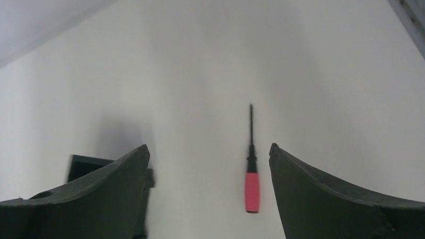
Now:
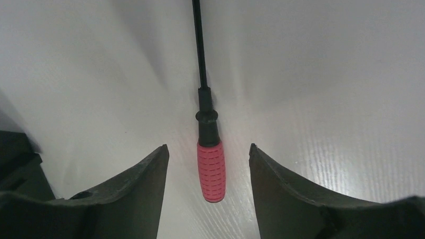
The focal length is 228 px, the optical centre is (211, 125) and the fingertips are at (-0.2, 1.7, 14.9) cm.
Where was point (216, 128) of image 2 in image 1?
[256, 166]
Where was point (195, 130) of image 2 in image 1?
[244, 168]
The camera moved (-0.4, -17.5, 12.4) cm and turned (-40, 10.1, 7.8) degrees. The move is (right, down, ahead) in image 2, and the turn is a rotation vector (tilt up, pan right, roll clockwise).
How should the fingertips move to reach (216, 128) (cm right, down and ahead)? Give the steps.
Match in image 1: (256, 166)
Lens distortion: small
Without the rotation = (256, 166) rotated by (40, -10.1, -7.8) degrees = (211, -9)
Disparity in y = -9 - 128 = -137 px
Pixels from centre = -9 - 125 = -134 px
Depth = (focal length · move down - pixels from centre · move ahead) / disparity = (228 · (-17.5) - (-134) · 12.4) / (-137) = (-3990 - (-1661.6)) / (-137) = -2328.4 / (-137) = 17.0 cm
Right of the camera = (x - centre x) · depth / focal length = (216 - 211) · 17.0 / 228 = 0.4 cm
Down from the camera = (y - centre y) · depth / focal length = (128 - 125) · 17.0 / 228 = 0.2 cm
Offset = (right, down, depth) - fingertips = (0.4, 0.2, 17.0) - (-0.2, 1.7, 14.9) = (0.6, -1.5, 2.1) cm
Is that point where the fingertips would close? no
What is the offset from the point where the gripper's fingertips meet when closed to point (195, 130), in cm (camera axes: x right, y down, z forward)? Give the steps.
Match in image 1: (244, 168)
Lens distortion: small
Without the rotation = (244, 168) rotated by (40, -10.1, -7.8) degrees = (198, -5)
Disparity in y = -5 - 130 = -135 px
Pixels from centre = -5 - 125 = -130 px
Depth = (focal length · move down - pixels from centre · move ahead) / disparity = (228 · (-17.5) - (-130) · 12.4) / (-135) = (-3990 - (-1612)) / (-135) = -2378 / (-135) = 17.6 cm
Right of the camera = (x - centre x) · depth / focal length = (195 - 211) · 17.6 / 228 = -1.2 cm
Down from the camera = (y - centre y) · depth / focal length = (130 - 125) · 17.6 / 228 = 0.4 cm
Offset = (right, down, depth) - fingertips = (-1.2, 0.4, 17.6) - (-0.2, 1.7, 14.9) = (-1.0, -1.3, 2.7) cm
Is that point where the fingertips would close? no
